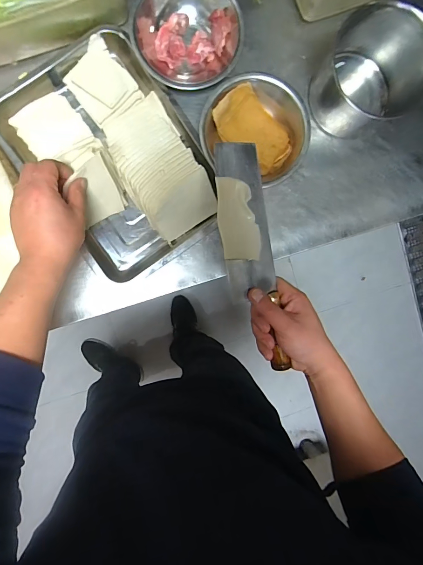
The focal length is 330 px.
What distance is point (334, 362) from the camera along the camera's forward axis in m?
0.426

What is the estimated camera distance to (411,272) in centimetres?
151.2

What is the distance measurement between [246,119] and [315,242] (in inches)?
9.41

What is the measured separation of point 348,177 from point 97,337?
109.2 cm

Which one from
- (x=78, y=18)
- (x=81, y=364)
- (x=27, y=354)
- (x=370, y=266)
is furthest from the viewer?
(x=370, y=266)

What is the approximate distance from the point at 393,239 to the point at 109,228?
129.2 centimetres

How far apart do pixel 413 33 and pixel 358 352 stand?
135.7 centimetres

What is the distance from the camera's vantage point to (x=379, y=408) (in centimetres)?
164.2

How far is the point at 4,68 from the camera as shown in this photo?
513mm

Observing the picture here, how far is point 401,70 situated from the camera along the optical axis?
542mm

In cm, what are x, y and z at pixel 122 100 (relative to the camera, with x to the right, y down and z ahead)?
(-14.2, -28.8, 52.0)

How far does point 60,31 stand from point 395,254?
1.401 m

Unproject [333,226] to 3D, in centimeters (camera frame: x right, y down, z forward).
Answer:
(21.5, -9.9, 59.8)

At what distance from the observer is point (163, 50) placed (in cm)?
53.1

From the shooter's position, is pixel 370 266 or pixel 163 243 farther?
pixel 370 266

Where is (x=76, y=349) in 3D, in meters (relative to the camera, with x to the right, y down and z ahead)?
(-0.550, 0.272, 1.291)

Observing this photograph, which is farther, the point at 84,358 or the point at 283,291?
the point at 84,358

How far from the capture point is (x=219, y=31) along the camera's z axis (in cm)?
53.3

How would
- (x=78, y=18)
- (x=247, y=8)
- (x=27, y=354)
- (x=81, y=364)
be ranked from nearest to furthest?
(x=27, y=354) → (x=78, y=18) → (x=247, y=8) → (x=81, y=364)

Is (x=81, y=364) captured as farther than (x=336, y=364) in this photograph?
Yes

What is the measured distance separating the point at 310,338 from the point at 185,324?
3.072 feet

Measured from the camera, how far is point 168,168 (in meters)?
0.494

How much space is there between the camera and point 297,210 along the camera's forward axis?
1.937 feet
